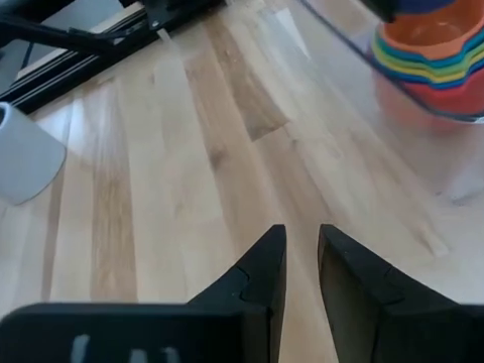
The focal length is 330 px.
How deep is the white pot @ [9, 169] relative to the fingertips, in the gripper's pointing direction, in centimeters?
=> 23.4 centimeters.
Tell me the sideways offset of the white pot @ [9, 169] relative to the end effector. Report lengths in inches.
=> Left by 11.5 inches.
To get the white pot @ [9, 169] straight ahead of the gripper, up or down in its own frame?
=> Down.
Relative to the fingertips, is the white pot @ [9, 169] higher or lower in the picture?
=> Higher.
